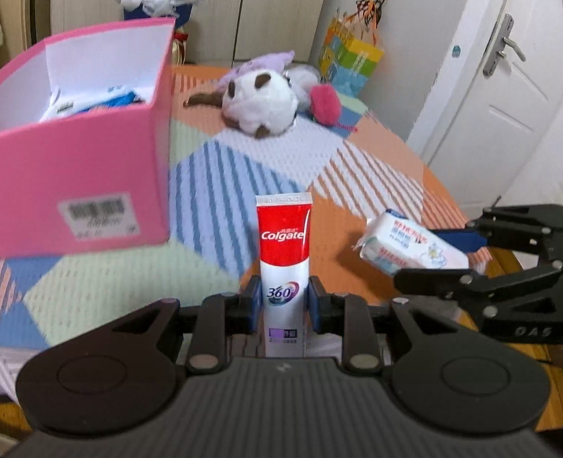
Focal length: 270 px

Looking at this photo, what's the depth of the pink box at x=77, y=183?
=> 12.0 centimetres
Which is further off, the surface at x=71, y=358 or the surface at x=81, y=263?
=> The surface at x=81, y=263
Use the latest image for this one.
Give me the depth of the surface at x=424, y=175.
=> 34.6 centimetres
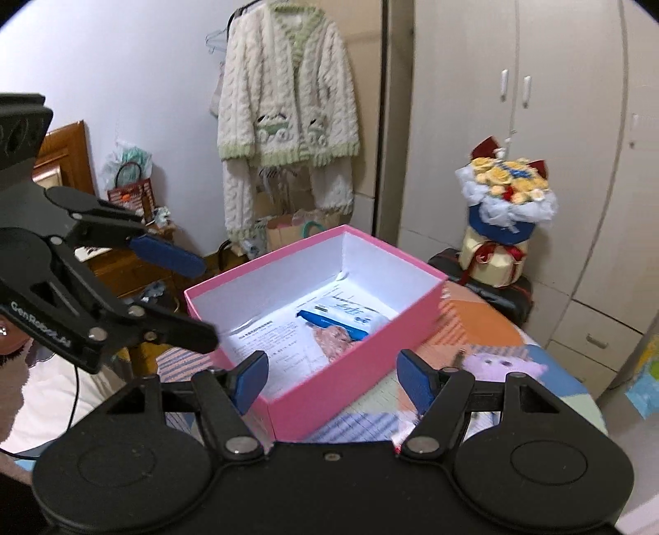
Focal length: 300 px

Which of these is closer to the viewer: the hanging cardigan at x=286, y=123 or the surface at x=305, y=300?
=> The surface at x=305, y=300
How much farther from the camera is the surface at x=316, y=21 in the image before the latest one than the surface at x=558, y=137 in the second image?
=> 28.2 centimetres
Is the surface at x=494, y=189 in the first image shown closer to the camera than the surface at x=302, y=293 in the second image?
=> No
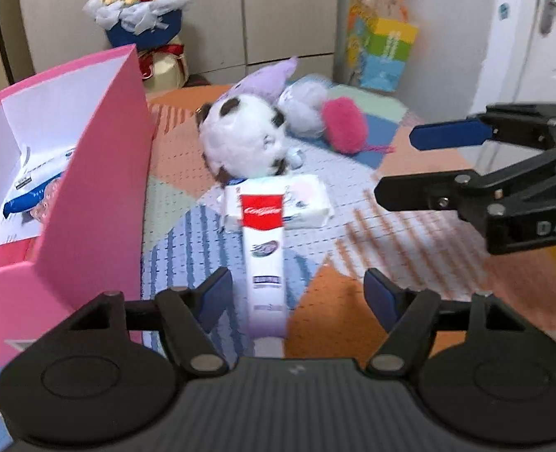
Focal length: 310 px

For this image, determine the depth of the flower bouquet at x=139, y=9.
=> 48.9 centimetres
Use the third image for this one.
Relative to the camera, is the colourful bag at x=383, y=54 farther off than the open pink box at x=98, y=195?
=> Yes
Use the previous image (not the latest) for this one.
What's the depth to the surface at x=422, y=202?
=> 106.3 centimetres
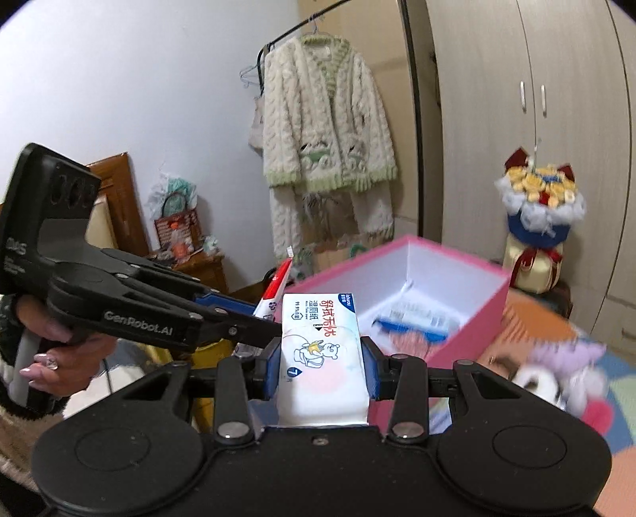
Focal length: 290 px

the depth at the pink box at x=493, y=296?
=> 33.0 centimetres
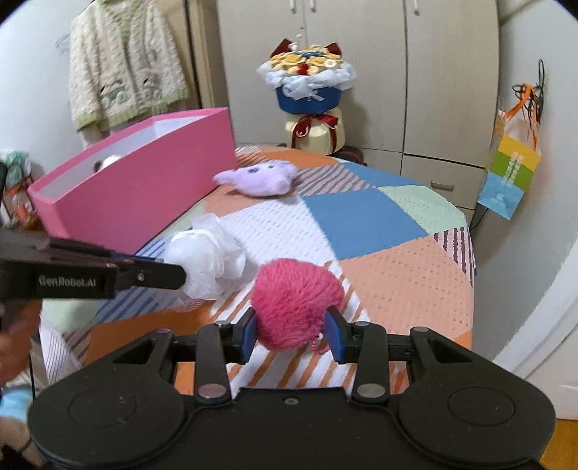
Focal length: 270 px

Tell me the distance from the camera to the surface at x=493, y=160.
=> 46.8 centimetres
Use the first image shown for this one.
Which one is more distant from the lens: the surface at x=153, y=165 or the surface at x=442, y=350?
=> The surface at x=153, y=165
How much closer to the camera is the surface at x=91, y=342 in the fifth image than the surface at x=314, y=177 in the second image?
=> 112.9 centimetres
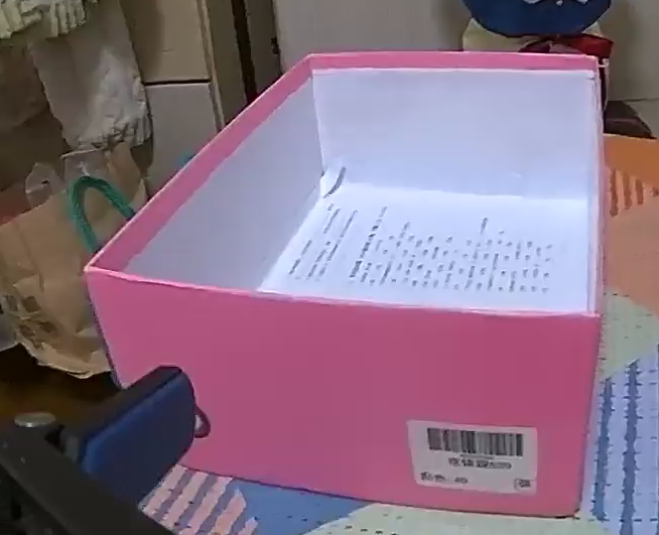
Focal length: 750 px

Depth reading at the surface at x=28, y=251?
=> 115.4 centimetres
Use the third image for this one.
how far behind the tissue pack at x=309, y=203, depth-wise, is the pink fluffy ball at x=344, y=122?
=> 5.4 centimetres
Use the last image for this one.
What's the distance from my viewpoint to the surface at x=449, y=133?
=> 52.4 centimetres
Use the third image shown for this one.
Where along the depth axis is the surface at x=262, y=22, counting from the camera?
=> 86.3 centimetres
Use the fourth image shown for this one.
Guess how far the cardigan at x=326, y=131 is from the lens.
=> 102.6 centimetres
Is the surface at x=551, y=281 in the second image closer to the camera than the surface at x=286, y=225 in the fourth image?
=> Yes
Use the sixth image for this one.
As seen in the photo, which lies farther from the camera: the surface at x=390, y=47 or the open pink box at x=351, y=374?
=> The surface at x=390, y=47
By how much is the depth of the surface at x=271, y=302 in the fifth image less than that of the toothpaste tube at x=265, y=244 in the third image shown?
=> 6.2 centimetres
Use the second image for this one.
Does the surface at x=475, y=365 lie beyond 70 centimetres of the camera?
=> No
